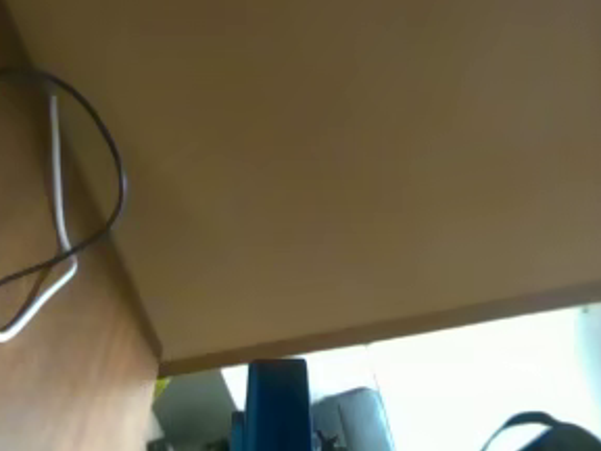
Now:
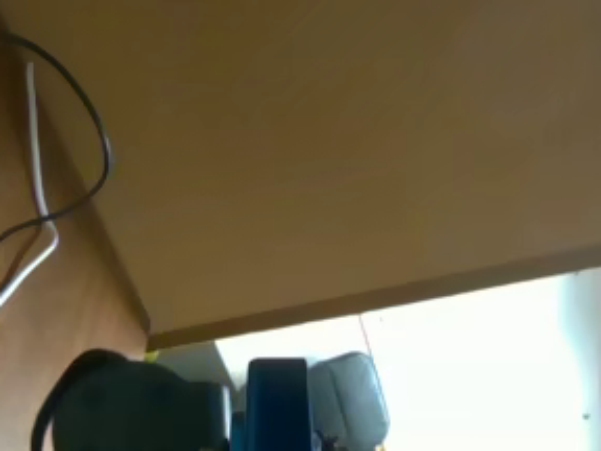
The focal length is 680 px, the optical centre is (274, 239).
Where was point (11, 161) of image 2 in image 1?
[35, 190]
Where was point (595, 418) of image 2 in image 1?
out of view
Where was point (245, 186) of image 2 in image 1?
[258, 218]
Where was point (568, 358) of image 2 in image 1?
[578, 396]
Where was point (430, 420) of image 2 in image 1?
out of view
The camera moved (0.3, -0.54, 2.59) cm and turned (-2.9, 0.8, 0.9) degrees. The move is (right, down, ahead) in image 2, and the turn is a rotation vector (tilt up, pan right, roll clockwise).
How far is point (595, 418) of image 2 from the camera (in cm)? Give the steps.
Match in image 1: out of view, so can't triangulate
Estimated depth ~ 325.7 cm
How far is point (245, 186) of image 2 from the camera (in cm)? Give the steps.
Match in image 1: (258, 218)
Lens distortion: small
With the camera's turn undone = (258, 218) rotated by (2.9, -0.8, -0.9) degrees = (248, 184)
Shift in x = 248 - 245 = 3 px, too small to triangulate
Estimated depth ~ 92.3 cm
